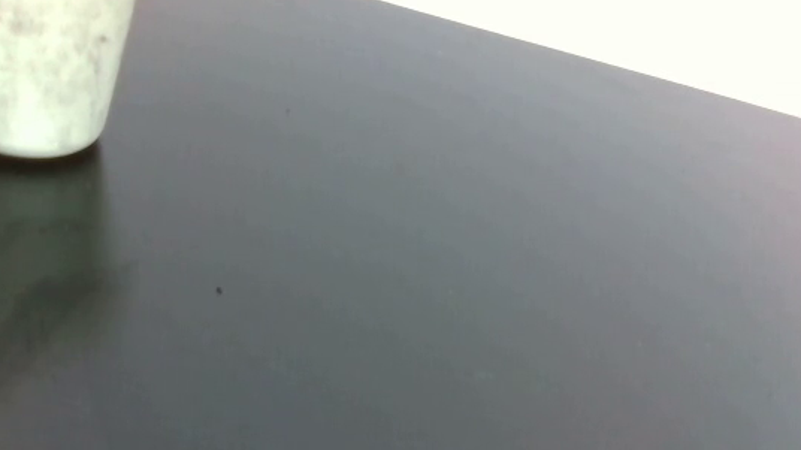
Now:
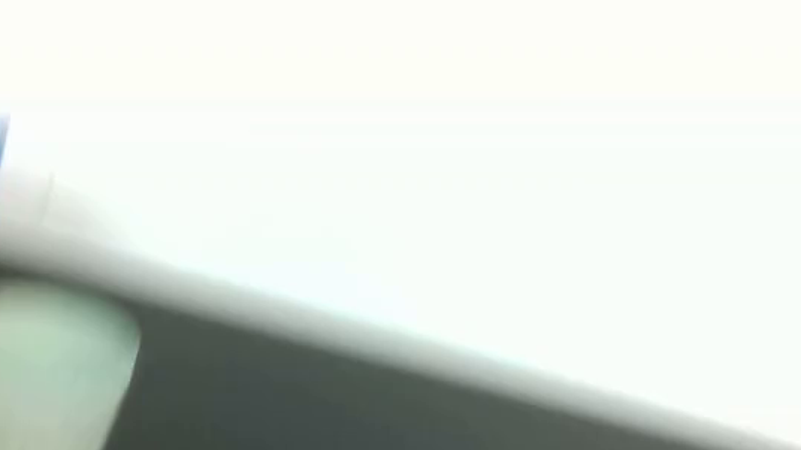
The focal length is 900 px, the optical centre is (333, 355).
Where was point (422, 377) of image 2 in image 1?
[487, 72]
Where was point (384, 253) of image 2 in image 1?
out of view
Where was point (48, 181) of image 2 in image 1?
out of view
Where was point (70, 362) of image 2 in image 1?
out of view
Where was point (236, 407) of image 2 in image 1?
[272, 86]
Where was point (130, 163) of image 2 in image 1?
out of view
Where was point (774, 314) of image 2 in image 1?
out of view
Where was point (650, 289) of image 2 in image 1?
out of view
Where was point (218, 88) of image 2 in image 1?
out of view
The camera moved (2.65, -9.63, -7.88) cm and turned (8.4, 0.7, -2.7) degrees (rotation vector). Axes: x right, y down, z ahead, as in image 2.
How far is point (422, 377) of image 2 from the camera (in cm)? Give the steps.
Match in image 1: (487, 72)
Lens distortion: small
With the camera's turn undone = (487, 72) rotated by (-8.4, -0.7, 2.7) degrees = (480, 219)
Shift in y = 219 - 377 = -158 px
Pixels from centre = 219 - 355 = -136 px
Depth = (focal length × move down - pixels from centre × move ahead) / shift = (900 × (-9.63) - (-136) × (-7.88)) / (-158) = (-8667 - 1071.68) / (-158) = -9738.68 / (-158) = 61.6 cm
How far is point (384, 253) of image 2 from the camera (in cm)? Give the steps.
Match in image 1: out of view, so can't triangulate
Estimated depth ≈ 65.0 cm
